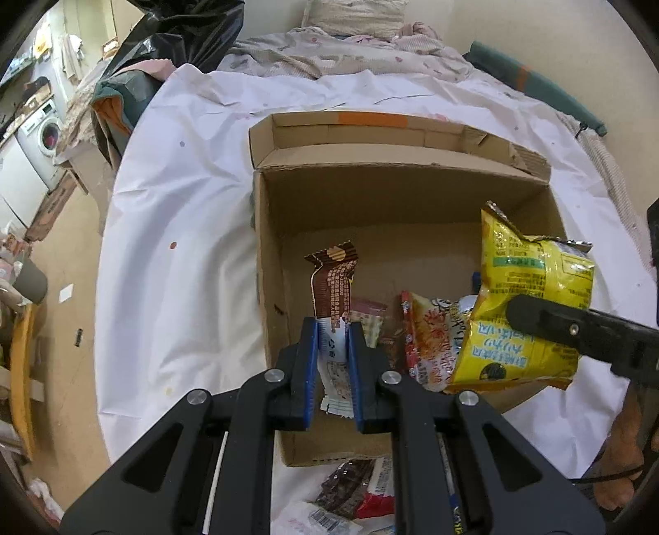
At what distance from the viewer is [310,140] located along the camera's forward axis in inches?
11.75

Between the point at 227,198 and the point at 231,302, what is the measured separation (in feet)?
0.508

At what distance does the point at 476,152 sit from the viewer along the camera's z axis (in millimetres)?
297

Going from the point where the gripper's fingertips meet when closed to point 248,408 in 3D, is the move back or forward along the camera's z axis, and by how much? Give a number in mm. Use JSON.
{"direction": "back", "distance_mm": 68}

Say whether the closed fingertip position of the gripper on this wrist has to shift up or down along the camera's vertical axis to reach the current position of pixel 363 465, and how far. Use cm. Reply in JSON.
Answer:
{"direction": "down", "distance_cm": 13.6}

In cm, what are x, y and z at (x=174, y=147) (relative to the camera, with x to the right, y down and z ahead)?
(-23.3, -17.3, 29.8)

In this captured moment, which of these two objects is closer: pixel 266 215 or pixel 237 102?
pixel 266 215

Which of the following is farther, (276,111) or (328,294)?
(276,111)

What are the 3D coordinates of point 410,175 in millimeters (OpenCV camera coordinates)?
(58, -65, 171)

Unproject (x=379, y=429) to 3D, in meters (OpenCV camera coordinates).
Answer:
(0.015, 0.051, 0.065)

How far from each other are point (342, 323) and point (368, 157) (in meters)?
0.120

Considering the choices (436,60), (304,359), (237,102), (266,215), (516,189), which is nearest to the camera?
(304,359)

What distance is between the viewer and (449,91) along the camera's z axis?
0.559 m

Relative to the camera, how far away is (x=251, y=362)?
21.7cm

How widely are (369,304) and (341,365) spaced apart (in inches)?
4.71

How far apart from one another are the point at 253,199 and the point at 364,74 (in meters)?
0.596

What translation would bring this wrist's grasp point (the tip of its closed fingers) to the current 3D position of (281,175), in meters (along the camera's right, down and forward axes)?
(-0.032, -0.092, 0.025)

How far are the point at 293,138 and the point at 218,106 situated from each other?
0.248 m

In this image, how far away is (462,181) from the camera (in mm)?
182

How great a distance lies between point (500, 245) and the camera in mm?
116

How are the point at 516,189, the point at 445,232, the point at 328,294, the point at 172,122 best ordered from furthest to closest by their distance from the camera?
the point at 172,122 → the point at 445,232 → the point at 516,189 → the point at 328,294

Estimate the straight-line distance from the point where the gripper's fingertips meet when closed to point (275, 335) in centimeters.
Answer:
3.9

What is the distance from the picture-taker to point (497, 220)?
119mm

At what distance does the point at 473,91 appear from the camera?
540 millimetres

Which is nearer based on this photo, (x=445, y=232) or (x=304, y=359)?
(x=304, y=359)

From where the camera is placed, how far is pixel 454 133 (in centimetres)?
31.2

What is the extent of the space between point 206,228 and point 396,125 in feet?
0.929
